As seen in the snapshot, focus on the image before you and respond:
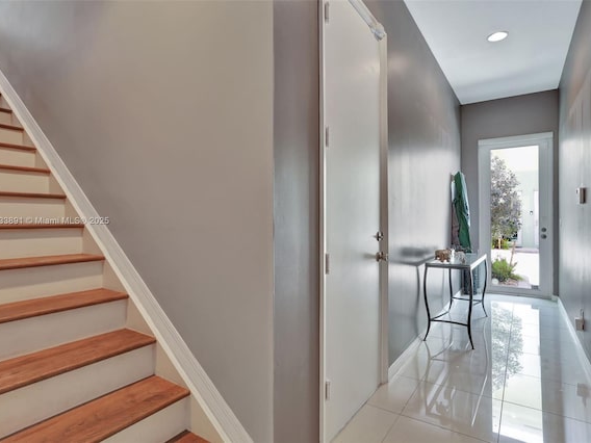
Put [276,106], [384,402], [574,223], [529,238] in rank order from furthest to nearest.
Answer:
[529,238]
[574,223]
[384,402]
[276,106]

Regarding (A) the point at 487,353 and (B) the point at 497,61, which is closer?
(A) the point at 487,353

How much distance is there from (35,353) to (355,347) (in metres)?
1.57

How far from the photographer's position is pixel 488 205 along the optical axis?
5.18 m

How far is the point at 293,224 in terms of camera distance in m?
1.45

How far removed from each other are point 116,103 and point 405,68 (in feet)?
7.75

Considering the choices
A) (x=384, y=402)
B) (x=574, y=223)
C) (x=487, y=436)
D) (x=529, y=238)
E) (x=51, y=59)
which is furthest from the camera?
(x=529, y=238)

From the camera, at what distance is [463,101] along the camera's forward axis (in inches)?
208

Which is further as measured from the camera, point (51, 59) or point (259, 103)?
point (51, 59)

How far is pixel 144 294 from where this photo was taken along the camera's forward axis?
1.80 metres

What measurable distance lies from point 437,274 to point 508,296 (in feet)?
6.46

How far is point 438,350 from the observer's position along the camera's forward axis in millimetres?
2931

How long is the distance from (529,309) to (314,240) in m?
4.03

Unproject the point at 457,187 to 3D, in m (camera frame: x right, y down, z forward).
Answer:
(2.25, -0.47, 4.53)

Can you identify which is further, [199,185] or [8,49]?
[8,49]

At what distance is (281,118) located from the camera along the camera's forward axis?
138 centimetres

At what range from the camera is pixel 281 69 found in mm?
1388

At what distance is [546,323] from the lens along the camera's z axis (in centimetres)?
359

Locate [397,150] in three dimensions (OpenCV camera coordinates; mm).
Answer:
(860, -596, 2753)

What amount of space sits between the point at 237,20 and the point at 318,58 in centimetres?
43

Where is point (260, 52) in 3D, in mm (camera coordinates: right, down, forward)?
(-138, -682, 1353)

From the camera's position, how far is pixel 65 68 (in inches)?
96.7

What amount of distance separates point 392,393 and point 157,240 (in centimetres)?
178
